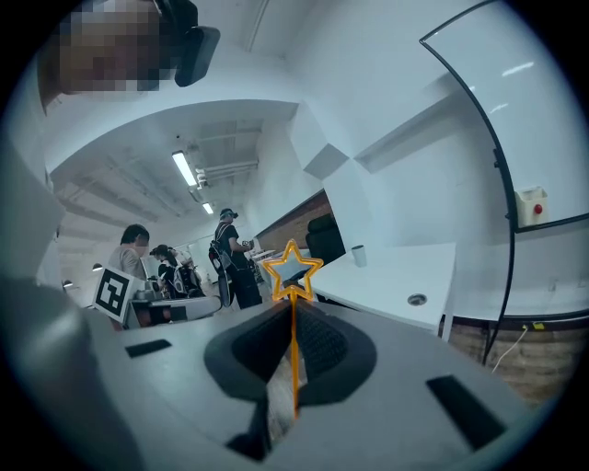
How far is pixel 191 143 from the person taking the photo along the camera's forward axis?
1.729m

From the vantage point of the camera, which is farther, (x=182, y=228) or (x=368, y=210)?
(x=182, y=228)

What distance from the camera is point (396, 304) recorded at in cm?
37.8

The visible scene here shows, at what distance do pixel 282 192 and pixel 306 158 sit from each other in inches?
44.11

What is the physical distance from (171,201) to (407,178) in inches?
212.42

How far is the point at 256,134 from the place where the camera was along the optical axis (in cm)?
227.5

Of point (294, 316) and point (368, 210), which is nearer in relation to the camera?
point (294, 316)

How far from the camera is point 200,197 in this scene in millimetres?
3301

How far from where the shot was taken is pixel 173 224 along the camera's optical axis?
420.0 cm

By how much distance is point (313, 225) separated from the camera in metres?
1.632

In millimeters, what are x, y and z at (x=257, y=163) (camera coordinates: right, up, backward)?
(-819, 1530, -2782)

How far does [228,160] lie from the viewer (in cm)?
273.1

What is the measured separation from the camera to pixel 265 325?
0.241 feet

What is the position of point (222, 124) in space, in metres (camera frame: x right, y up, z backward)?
(-1.156, 1.736, -1.729)

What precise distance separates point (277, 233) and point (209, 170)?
6.902 ft

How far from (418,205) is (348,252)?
25.97 inches

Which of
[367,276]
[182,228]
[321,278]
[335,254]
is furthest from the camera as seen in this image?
[182,228]

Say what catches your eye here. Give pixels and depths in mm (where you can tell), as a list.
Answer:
- orange star stick (294, 342)
- white table (405, 281): 469 mm
- small cup (359, 256): 765 mm
